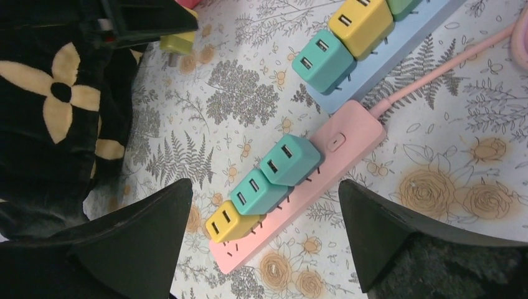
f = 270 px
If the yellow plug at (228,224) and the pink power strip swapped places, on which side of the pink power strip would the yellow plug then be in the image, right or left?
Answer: right
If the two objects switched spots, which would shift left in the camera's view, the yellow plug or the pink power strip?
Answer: the pink power strip
